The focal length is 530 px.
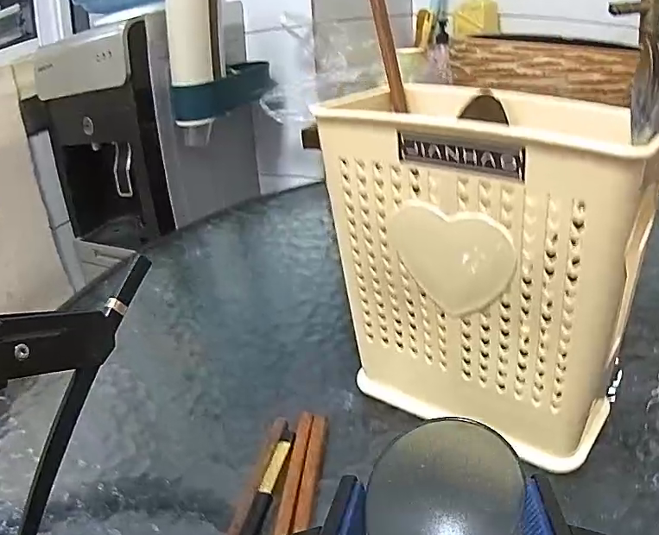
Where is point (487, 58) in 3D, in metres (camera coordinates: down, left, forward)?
(-0.322, -0.220, 0.735)

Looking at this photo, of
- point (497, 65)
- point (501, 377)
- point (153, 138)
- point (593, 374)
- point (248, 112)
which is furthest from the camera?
point (248, 112)

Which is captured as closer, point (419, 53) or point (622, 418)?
point (622, 418)

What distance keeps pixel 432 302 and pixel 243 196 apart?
0.886 m

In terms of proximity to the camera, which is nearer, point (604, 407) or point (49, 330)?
point (49, 330)

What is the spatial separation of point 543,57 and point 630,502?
0.651 m

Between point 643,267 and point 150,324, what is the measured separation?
0.394 meters

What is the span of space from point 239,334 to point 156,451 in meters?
0.111

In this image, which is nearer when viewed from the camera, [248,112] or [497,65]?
[497,65]

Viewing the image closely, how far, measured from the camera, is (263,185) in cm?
110.5

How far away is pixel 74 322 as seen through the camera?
160 millimetres

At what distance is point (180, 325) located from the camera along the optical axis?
0.385m

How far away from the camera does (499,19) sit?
1.062m

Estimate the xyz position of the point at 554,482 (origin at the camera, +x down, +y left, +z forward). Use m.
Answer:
(0.098, -0.102, 0.213)

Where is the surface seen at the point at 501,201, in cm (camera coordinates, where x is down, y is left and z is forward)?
(-2.5, -6.0, 18.1)

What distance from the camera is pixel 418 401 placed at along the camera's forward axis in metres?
0.266

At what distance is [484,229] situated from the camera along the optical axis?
190mm

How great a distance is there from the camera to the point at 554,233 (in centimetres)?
17.2

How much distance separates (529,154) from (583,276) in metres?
0.047

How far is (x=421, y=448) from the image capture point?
4.86 inches

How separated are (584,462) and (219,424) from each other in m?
0.194

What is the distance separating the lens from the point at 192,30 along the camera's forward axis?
754mm

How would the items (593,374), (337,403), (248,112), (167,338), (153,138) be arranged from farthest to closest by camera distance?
1. (248,112)
2. (153,138)
3. (167,338)
4. (337,403)
5. (593,374)
